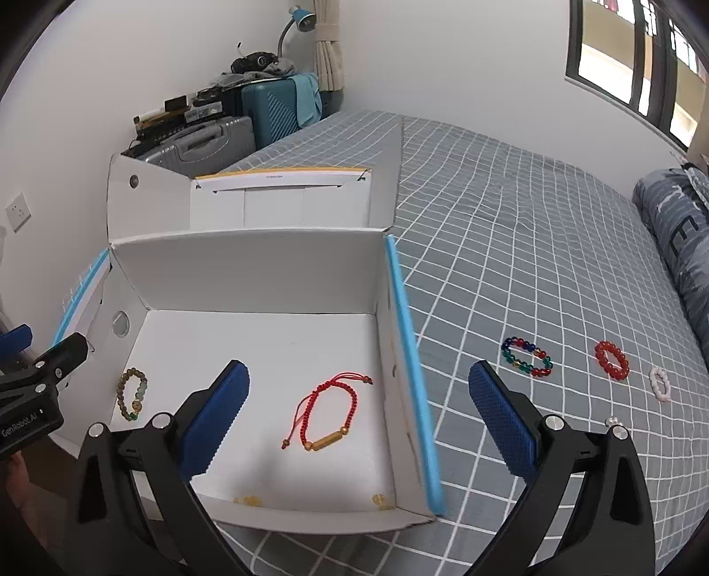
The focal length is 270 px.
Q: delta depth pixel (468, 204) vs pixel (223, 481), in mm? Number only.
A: 408
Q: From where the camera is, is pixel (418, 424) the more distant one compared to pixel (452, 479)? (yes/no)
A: No
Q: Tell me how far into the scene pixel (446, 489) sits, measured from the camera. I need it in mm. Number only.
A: 190
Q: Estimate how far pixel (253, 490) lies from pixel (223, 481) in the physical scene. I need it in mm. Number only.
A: 31
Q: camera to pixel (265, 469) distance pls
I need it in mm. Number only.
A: 197
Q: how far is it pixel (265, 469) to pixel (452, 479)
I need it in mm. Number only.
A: 172
